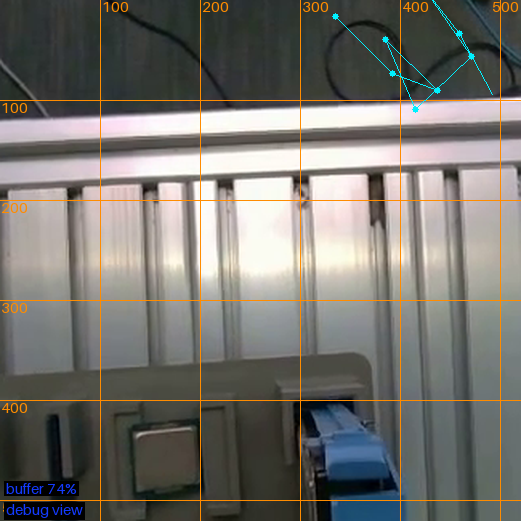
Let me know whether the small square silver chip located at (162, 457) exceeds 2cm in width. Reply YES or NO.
YES
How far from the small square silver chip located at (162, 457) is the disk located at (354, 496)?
approx 16.1cm
